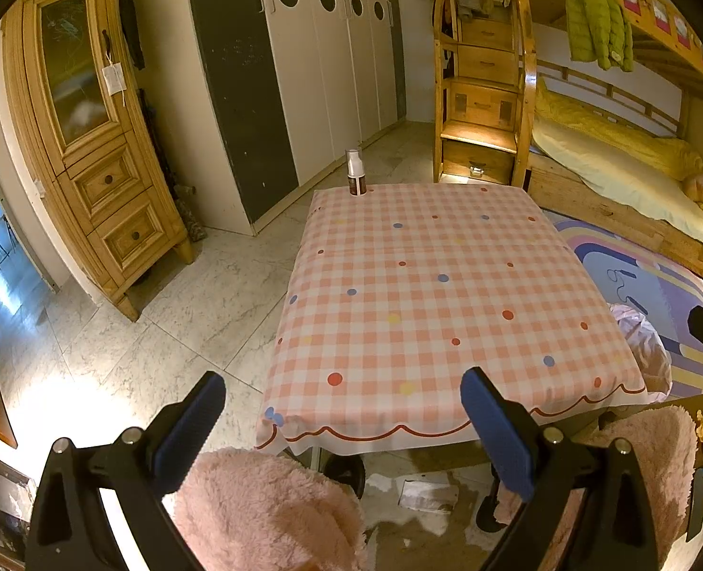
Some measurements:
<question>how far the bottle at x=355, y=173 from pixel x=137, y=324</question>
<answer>Straight-line distance, the bottle at x=355, y=173 to pixel x=137, y=324: 1043mm.</answer>
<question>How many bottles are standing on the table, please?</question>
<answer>There is one bottle on the table.</answer>
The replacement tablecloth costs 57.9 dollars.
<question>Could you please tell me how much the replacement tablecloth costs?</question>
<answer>57.9 dollars</answer>
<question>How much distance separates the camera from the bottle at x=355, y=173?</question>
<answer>The bottle at x=355, y=173 has a depth from the camera of 525mm.</answer>
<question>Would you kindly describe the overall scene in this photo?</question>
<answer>This is an indoor room with a cloth-covered table in the middle and a robot's grippers in the foreground. A wooden cabinet stands on the left, with tall wardrobe doors behind it. On the right there is a wooden bunk bed with drawer steps and a patterned rug on the floor.</answer>
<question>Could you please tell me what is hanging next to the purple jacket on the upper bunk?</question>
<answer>The jacket is actually green.</answer>
